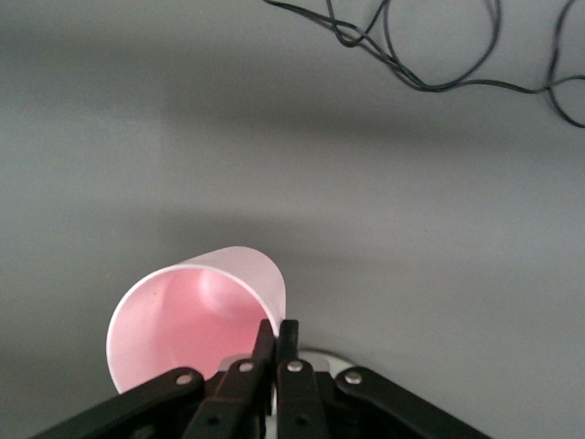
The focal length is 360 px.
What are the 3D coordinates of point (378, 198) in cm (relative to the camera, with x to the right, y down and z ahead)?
(10.3, -2.8, 43.4)

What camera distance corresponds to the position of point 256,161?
0.440 meters

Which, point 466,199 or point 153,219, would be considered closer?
point 466,199

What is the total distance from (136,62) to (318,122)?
0.776 feet

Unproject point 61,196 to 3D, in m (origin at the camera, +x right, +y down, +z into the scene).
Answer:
(-0.312, -0.033, 0.468)

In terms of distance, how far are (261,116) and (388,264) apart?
24.1 centimetres

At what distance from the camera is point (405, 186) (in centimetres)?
42.9

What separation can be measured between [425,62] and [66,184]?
18.79 inches

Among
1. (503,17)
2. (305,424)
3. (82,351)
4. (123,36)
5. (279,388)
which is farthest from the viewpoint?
(82,351)

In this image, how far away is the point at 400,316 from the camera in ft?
1.490

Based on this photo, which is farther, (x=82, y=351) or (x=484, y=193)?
(x=82, y=351)

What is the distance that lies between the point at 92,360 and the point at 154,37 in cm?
44.7

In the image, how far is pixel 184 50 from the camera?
0.426m

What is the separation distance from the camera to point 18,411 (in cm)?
52.7

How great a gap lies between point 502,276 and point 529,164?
0.456 ft

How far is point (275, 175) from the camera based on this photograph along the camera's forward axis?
440 millimetres

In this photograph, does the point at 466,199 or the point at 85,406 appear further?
the point at 85,406

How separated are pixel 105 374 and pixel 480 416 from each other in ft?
1.716

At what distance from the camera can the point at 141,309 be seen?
16.6cm

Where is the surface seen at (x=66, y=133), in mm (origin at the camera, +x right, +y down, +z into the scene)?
(-297, -113, 455)

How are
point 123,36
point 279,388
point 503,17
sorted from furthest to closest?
point 123,36 > point 503,17 > point 279,388

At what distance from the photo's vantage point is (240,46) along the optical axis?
0.420m

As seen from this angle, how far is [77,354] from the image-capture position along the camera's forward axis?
504 mm
